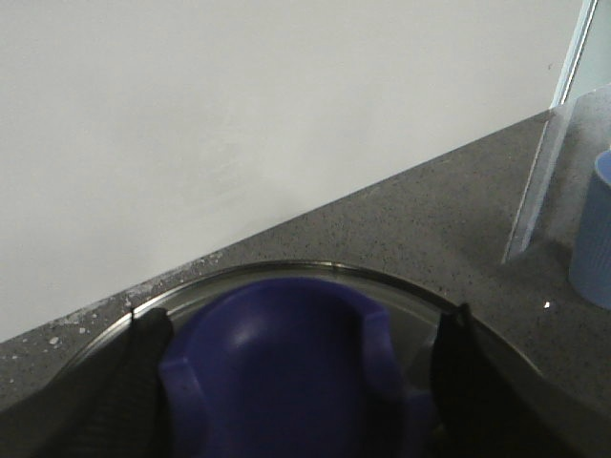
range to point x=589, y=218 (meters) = 0.36
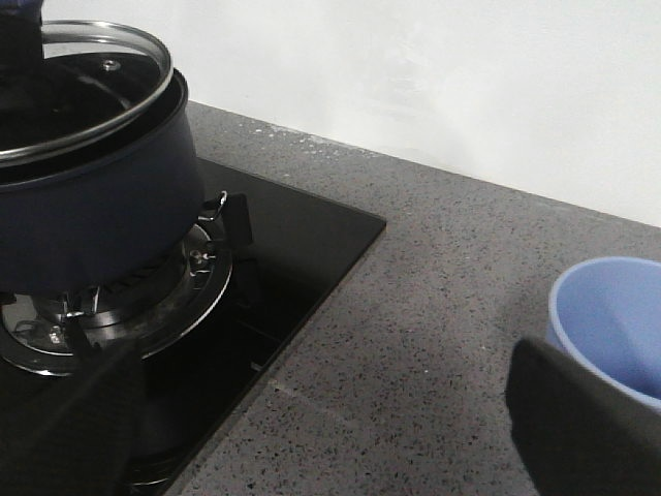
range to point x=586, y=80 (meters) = 0.39
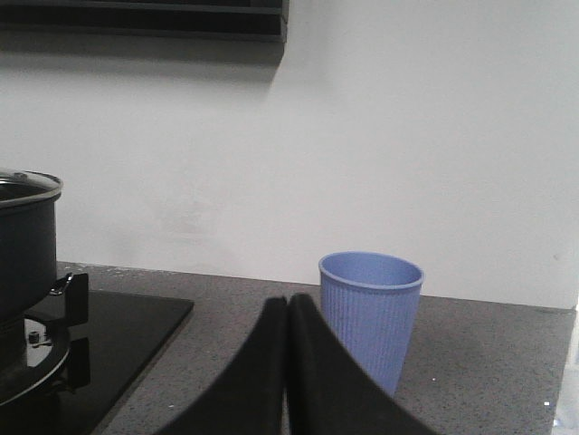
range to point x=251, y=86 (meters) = 0.56
